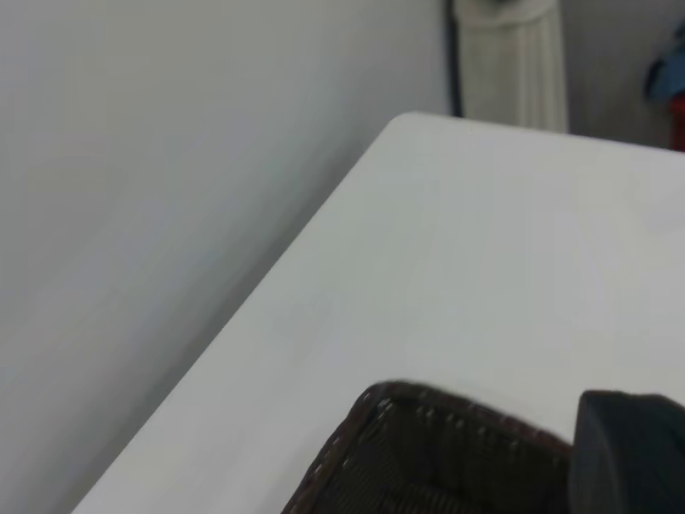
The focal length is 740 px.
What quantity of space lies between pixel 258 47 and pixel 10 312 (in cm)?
37.3

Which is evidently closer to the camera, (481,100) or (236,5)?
(236,5)

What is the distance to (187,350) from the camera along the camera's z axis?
830mm

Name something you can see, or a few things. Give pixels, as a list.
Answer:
- black basket (436, 489)

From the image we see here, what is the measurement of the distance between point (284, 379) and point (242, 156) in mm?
264

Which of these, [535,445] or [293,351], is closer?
[535,445]

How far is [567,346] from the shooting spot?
26.31 inches

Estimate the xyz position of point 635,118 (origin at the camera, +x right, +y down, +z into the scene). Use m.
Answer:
(0.500, -0.236, 1.283)

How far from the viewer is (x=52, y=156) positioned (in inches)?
24.41

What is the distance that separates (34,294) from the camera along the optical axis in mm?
639

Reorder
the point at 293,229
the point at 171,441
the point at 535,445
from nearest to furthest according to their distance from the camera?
the point at 535,445
the point at 171,441
the point at 293,229

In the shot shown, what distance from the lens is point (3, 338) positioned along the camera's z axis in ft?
2.05

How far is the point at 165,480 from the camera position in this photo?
2.166 feet

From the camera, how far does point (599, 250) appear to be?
739 millimetres

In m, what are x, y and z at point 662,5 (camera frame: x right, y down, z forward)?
(0.479, -0.377, 1.133)

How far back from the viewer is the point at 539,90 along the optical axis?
3.728ft

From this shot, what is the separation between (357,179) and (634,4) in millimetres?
568

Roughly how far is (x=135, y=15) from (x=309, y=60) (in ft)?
0.90
